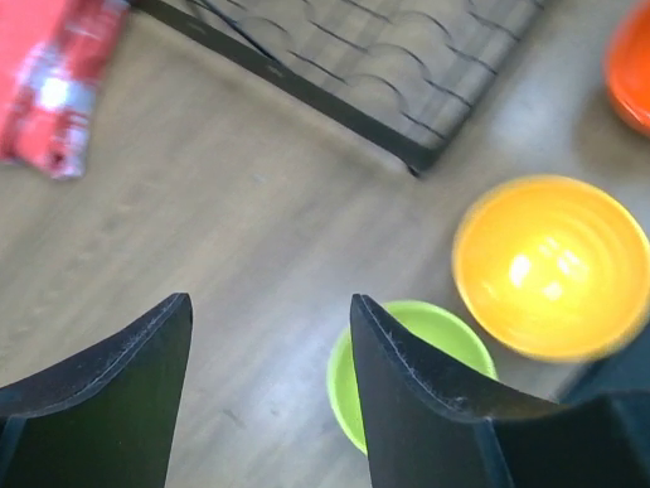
Please say which is farther from the gripper's fingertips: the lime green bowl @ (442, 331) or the rack @ (389, 32). the rack
Relative to the yellow-orange bowl @ (554, 265), which way is the rack @ (389, 32) in the photo: right or left? left
Could you check whether the red-orange bowl @ (649, 48) is right or left of the gripper in this image? right
Answer up or down. In the frame, which way is the lime green bowl @ (442, 331) from the red-orange bowl @ (649, 48)? down
The red-orange bowl @ (649, 48) is the goal: which vertical direction on screen gets the yellow-orange bowl @ (554, 265) there? up
